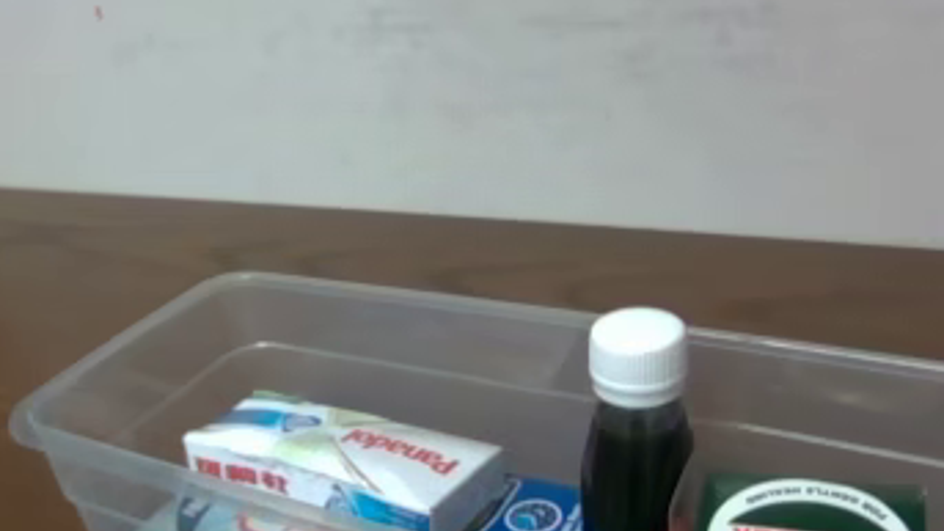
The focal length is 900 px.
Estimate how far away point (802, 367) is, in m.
0.285
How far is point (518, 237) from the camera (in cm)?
64.4
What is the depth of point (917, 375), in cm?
26.8
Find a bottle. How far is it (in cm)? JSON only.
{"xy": [639, 433], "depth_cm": 27.8}
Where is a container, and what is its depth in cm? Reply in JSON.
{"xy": [449, 364], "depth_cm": 36.1}
